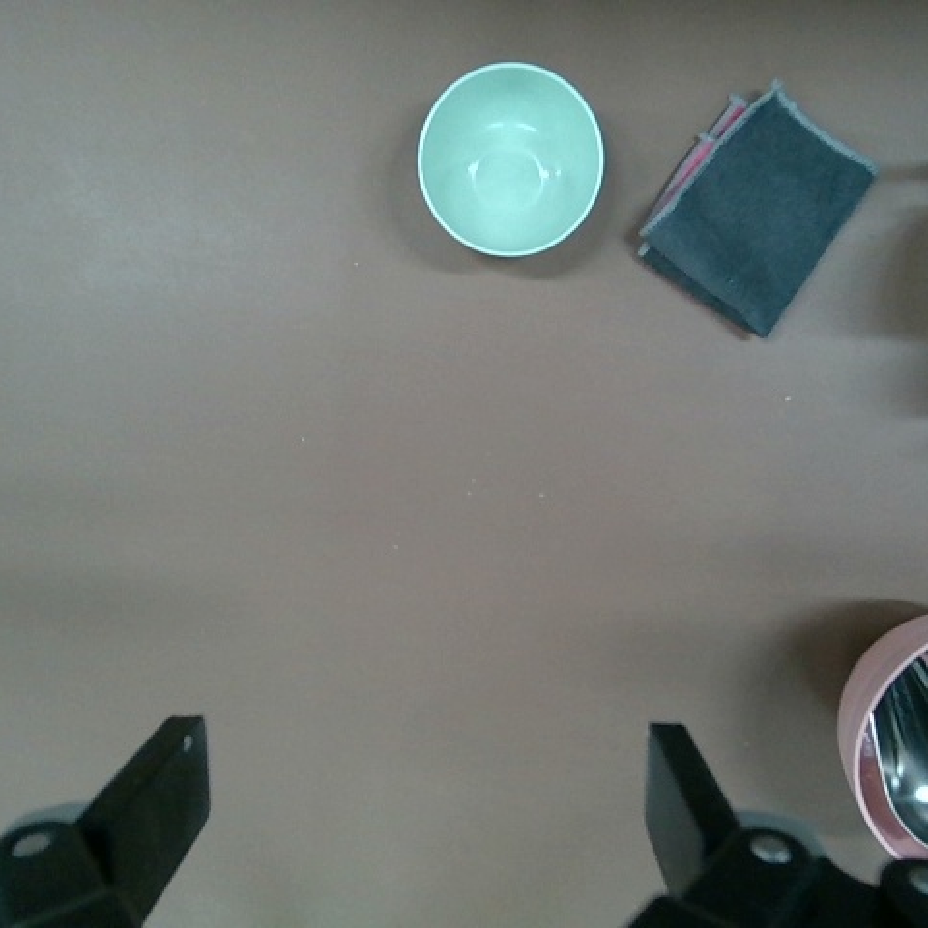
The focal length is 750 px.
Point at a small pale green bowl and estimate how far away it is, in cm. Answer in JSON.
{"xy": [509, 145], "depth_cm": 52.0}
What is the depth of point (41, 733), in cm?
60.4
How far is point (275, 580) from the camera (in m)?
0.584
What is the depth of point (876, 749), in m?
0.537
